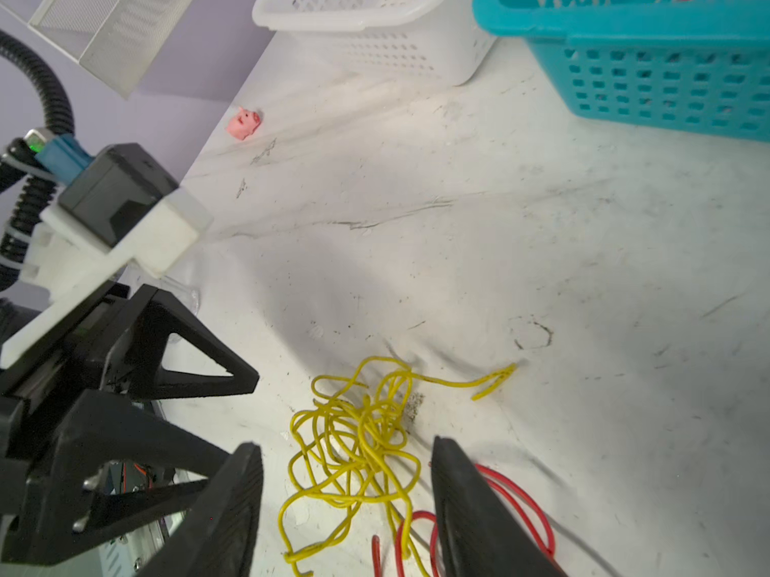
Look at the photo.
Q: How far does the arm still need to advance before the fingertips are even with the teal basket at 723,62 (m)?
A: 0.097 meters
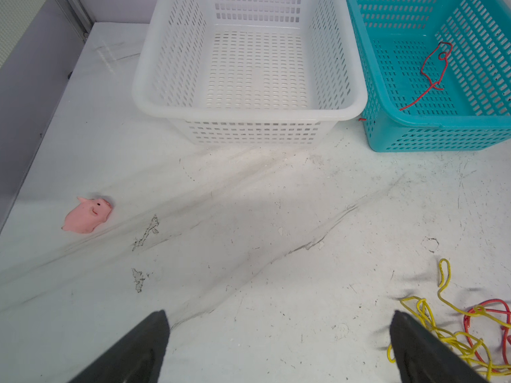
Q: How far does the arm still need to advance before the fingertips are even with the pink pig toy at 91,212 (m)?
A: 0.176 meters
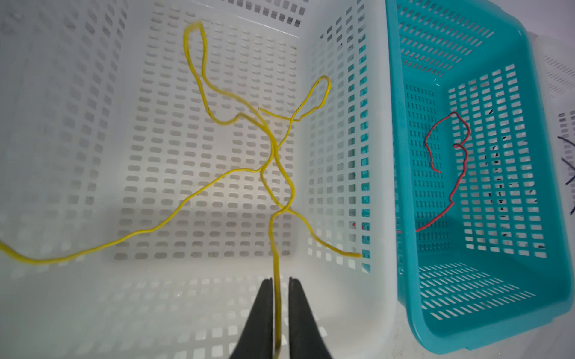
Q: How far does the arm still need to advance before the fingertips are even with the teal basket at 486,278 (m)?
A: 0.113 meters
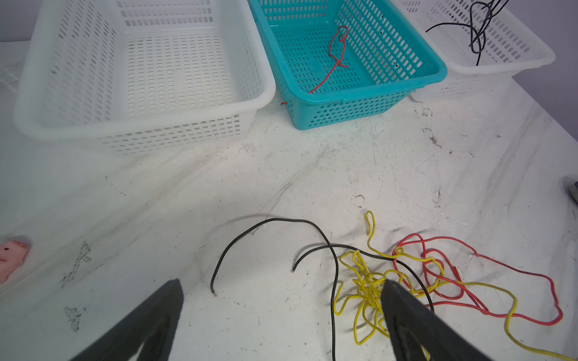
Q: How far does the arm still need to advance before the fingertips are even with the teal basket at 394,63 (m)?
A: 0.365 meters
